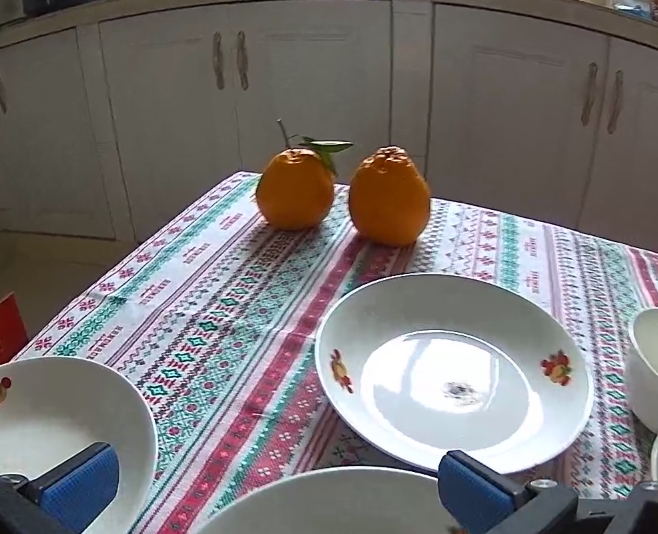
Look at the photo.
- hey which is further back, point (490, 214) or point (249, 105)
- Point (249, 105).
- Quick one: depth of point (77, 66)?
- Approx. 1191 mm.
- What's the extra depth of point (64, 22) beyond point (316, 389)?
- Approx. 788 mm.
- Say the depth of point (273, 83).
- Approx. 1120 mm.
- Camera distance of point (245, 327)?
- Approx. 373 mm.
